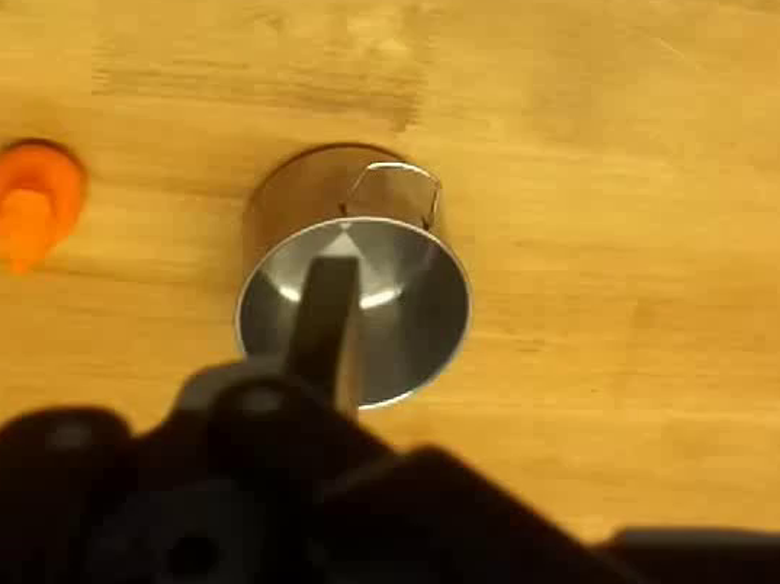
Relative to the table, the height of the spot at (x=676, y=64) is 0 cm.
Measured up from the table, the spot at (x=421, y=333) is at 5 cm.
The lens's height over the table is 41 cm.
